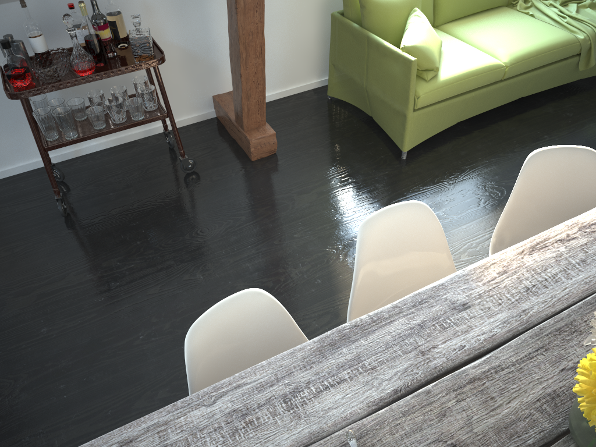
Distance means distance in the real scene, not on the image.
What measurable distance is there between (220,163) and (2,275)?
1308mm

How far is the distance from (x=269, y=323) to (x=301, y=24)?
2.61m

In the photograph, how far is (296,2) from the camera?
3.34 metres

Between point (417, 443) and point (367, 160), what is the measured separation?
2223 millimetres

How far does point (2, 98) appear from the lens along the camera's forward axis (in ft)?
9.38

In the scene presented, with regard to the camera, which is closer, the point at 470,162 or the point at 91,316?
the point at 91,316

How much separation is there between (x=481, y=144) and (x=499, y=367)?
228 cm

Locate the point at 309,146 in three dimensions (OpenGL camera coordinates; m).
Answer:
(0.07, 0.48, -3.24)

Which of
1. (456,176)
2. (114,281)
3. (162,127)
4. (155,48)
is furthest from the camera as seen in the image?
(162,127)

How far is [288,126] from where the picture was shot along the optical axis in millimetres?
3424

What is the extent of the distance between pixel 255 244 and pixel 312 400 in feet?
5.03

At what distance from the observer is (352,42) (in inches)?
125

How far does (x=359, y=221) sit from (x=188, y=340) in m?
1.60

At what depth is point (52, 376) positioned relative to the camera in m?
2.09

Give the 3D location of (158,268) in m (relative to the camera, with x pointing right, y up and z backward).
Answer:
(-0.68, -0.22, -2.51)

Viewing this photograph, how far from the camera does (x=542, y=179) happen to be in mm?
1786

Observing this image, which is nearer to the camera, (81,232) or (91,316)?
(91,316)

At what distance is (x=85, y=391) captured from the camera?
80.1 inches

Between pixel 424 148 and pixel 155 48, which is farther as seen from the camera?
pixel 424 148

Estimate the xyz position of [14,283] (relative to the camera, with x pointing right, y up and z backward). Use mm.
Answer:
(-1359, -286, -2477)

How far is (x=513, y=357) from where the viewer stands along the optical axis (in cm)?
118

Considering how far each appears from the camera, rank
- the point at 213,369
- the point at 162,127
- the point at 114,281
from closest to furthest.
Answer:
the point at 213,369 → the point at 114,281 → the point at 162,127

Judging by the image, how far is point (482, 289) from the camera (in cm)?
133
